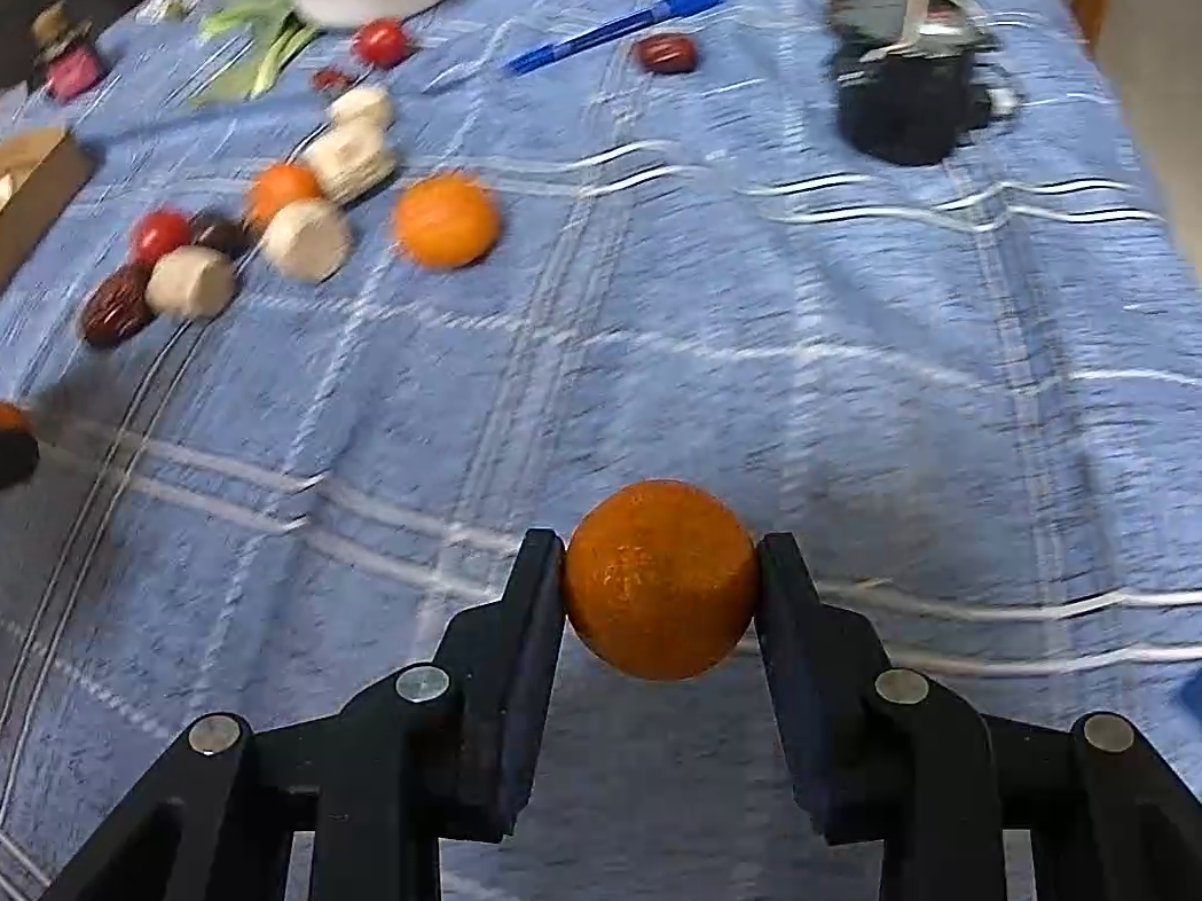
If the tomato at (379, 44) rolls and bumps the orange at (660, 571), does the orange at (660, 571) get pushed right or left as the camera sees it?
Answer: right
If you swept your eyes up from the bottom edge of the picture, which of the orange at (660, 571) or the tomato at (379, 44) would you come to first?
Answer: the orange
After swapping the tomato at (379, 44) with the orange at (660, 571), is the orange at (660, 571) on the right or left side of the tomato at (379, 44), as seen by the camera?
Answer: left
